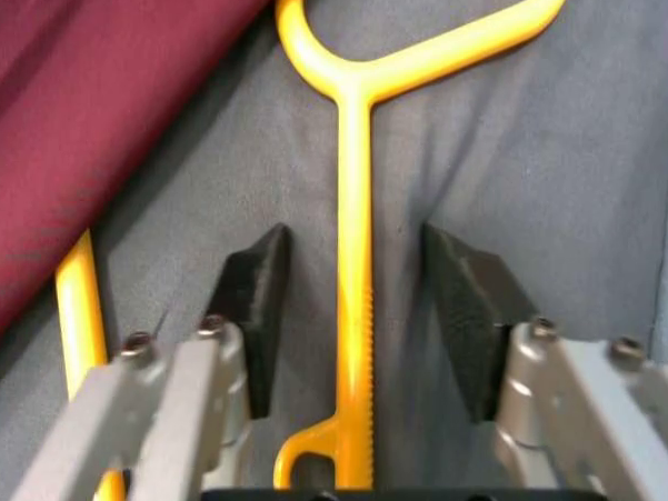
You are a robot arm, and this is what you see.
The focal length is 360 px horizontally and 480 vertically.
Estimate how far the spot at pixel [580, 81] lies from the red cloth located at [92, 121] in the physical scene. In mm, please. Return JSON. Answer: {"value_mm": 192}
Report the depth value at the red cloth located at [92, 121]. In mm, please. Return JSON. Answer: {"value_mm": 129}
I need to know if the spot at pixel [550, 128] is closer than 200 mm to the camera. Return JSON. Answer: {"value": true}
